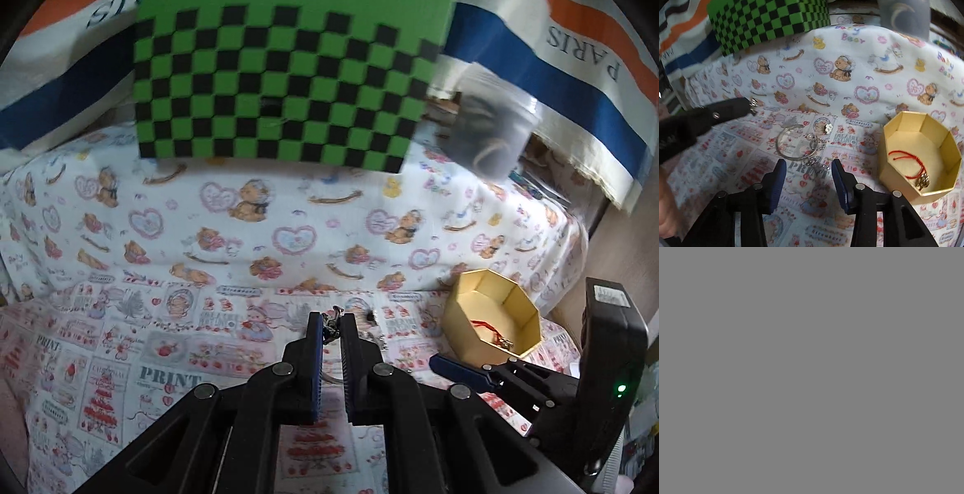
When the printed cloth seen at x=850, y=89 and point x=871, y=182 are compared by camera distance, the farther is the printed cloth seen at x=850, y=89.
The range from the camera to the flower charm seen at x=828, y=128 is 19.0 centimetres.
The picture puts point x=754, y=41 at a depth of 13.9 centimetres.
